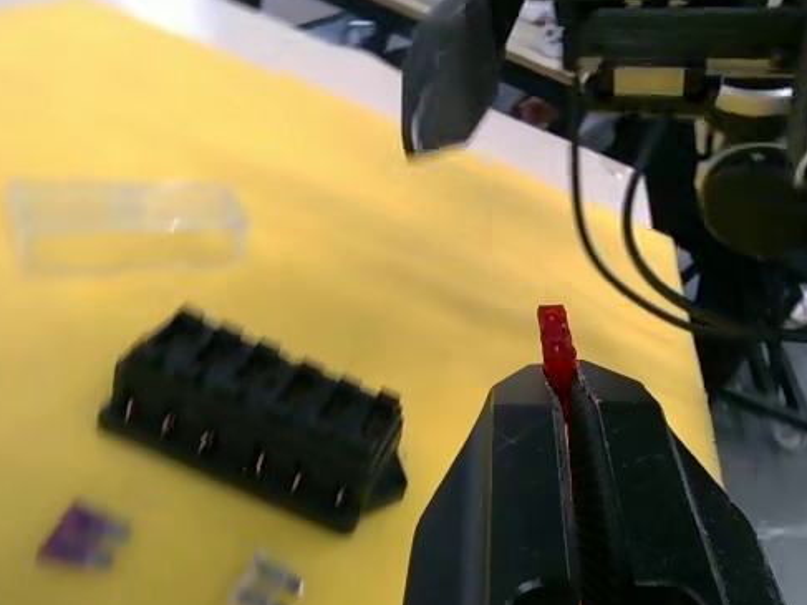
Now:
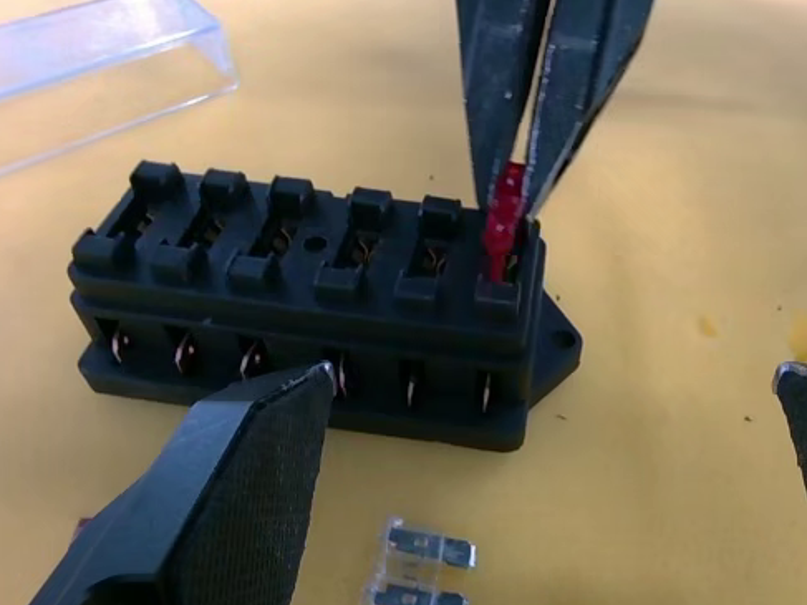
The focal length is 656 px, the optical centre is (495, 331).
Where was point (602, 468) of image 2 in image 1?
[396, 563]
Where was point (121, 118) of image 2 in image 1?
[160, 260]
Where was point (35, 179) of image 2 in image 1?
[92, 284]
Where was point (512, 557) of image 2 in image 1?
[324, 598]
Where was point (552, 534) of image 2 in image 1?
[353, 592]
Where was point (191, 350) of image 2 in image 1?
[172, 424]
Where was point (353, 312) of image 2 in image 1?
[280, 427]
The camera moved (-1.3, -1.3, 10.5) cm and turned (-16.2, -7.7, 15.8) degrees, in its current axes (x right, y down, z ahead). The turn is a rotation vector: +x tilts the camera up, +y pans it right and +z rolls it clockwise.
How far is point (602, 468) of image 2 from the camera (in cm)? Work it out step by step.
In image 1: (396, 563)
Lens distortion: small
Without the rotation = (396, 563) rotated by (16.2, 7.7, -15.8) degrees = (525, 375)
Disparity in y = 375 - 468 = -93 px
Pixels from centre = 375 - 331 = 44 px
Depth = (focal length × move down - pixels from centre × move ahead) / disparity = (656 × (-1.3) - 44 × 10.5) / (-93) = (-852.8 - 462) / (-93) = -1314.8 / (-93) = 14.1 cm
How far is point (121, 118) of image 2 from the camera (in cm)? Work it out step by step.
In image 1: (160, 260)
Lens distortion: small
Without the rotation = (160, 260) rotated by (16.2, 7.7, -15.8) degrees = (218, 159)
Disparity in x = 218 - 121 = 97 px
Pixels from centre = 218 - 495 = -277 px
Depth = (focal length × move right - pixels from centre × move ahead) / disparity = (656 × (-1.3) - (-277) × 10.5) / 97 = (-852.8 - (-2908.5)) / 97 = 2055.7 / 97 = 21.2 cm
